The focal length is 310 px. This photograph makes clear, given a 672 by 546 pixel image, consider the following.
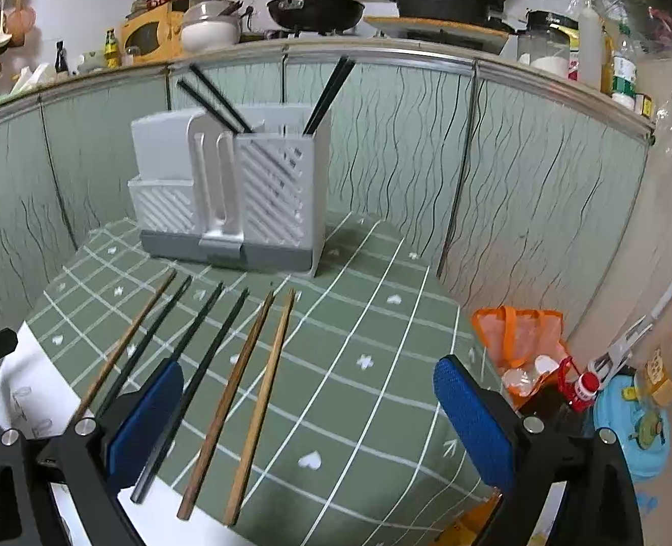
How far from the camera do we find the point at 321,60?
59.9 centimetres

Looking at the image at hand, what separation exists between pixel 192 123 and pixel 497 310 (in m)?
0.63

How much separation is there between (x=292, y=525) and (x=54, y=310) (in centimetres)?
36.3

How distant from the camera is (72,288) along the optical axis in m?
0.30

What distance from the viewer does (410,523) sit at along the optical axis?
7.24 inches

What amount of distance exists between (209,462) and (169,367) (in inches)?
5.33

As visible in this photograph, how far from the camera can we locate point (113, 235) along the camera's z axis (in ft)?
1.33

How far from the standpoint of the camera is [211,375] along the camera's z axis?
9.39 inches

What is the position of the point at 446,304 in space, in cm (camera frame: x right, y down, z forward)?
(12.5, 3.5, 33.7)

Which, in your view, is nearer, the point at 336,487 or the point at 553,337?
the point at 336,487

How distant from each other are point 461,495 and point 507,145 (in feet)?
1.99

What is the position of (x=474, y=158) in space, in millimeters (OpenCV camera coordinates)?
(295, -239, 581)

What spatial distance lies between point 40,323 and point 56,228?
0.56 metres

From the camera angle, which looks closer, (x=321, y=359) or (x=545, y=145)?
(x=321, y=359)

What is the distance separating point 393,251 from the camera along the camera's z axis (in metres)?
0.42

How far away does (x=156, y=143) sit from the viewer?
0.30 m

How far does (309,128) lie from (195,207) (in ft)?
0.53

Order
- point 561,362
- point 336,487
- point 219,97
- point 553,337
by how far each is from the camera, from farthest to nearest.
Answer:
point 553,337 > point 561,362 > point 219,97 > point 336,487

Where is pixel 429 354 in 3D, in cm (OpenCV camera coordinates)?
(8.7, 7.4, 27.3)

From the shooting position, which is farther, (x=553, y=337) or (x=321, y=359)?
(x=553, y=337)

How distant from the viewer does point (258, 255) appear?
346mm

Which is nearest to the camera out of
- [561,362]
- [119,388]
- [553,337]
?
[119,388]

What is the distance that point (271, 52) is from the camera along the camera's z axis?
62.4 centimetres
